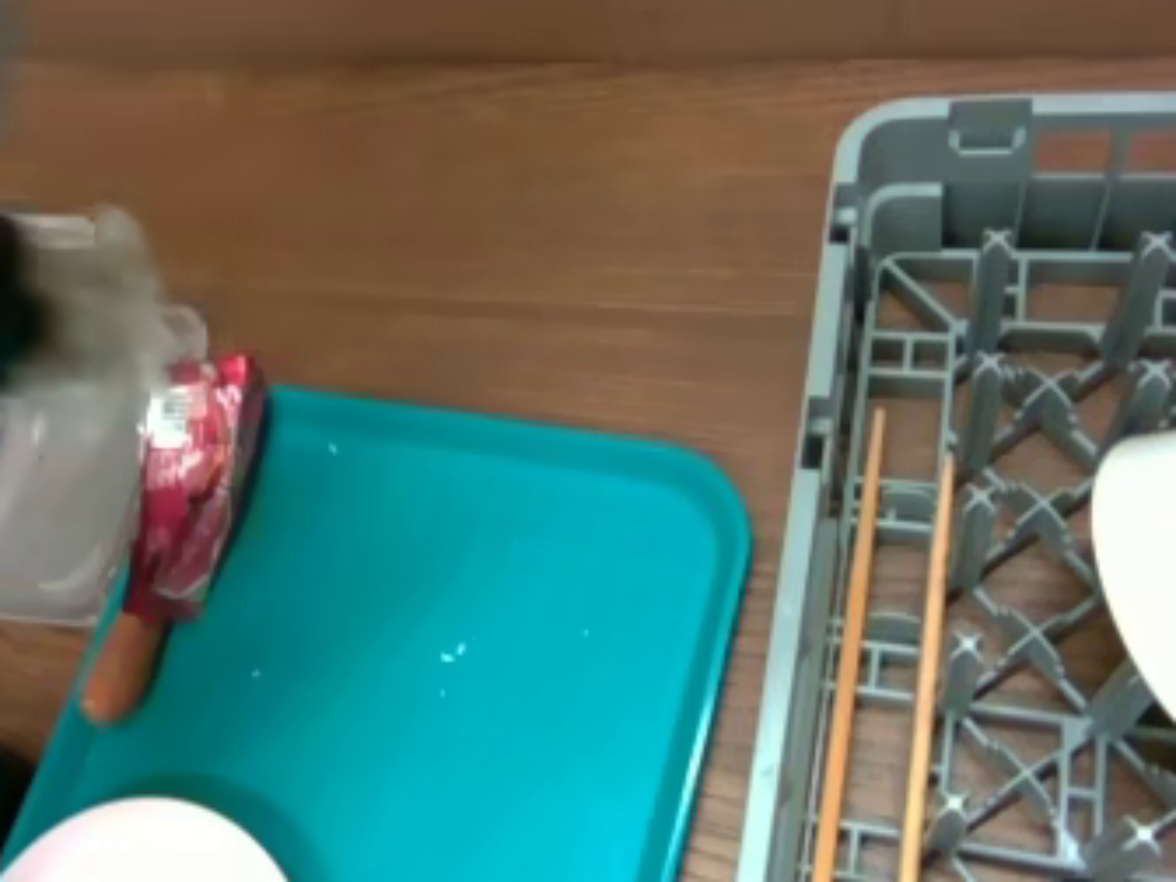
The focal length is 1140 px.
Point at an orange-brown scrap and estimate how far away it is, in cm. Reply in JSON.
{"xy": [113, 666], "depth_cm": 54.1}
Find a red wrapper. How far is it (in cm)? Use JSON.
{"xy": [197, 453], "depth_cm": 57.0}
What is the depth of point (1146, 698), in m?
0.38
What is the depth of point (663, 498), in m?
0.52
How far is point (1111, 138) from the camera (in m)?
0.43
